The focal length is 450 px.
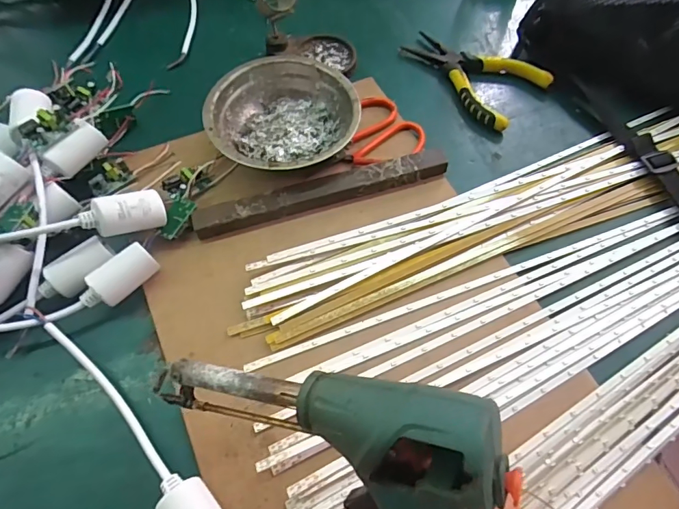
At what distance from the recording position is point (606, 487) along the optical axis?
270 mm

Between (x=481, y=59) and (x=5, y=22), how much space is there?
50.9 centimetres

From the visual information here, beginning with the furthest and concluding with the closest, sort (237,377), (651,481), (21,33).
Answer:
(21,33), (651,481), (237,377)

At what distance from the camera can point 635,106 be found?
0.430 m

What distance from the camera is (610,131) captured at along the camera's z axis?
0.406 meters

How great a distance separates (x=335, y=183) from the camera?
0.375m

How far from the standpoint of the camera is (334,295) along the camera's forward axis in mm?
332

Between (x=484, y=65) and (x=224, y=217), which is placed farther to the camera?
(x=484, y=65)

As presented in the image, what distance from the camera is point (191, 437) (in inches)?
11.78

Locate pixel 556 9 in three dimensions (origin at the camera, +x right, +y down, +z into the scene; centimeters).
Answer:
(22.2, -25.1, 43.9)

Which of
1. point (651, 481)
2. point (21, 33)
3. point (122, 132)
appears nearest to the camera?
point (651, 481)

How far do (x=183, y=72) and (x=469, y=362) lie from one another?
38.9cm

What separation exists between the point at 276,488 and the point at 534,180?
0.315m

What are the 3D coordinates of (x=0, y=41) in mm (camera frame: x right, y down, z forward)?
(-361, -229, 513)

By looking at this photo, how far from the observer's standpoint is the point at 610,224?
366mm

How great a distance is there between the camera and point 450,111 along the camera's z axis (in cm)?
42.9

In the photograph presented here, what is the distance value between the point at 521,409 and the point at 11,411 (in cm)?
34.1

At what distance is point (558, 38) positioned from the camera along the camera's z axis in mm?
447

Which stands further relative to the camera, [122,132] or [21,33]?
[21,33]

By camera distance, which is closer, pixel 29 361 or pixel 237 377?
pixel 237 377

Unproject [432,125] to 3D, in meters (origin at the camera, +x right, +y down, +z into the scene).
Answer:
(0.091, -0.126, 0.431)

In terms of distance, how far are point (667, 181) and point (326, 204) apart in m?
0.295

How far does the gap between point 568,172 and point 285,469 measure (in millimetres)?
331
